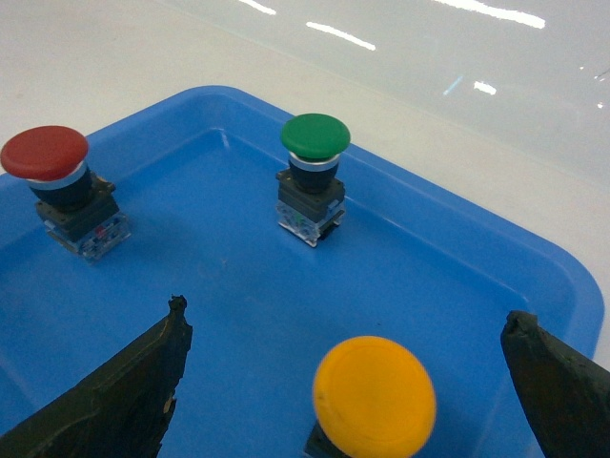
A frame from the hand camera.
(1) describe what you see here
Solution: a blue tray or shallow container sits on a pale surface, holding three push-button-like parts with round red, green and yellow-orange caps. two dark gripper fingers reach in from the bottom left and right edges.
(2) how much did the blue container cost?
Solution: can't tell from the photo
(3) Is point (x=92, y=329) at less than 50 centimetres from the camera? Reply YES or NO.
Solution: YES
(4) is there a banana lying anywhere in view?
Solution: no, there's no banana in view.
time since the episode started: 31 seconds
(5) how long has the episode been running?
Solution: 31 seconds
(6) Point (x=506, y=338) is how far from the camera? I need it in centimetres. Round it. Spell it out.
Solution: Ten centimetres
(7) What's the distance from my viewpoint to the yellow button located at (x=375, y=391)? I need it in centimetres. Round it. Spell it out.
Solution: Twelve centimetres
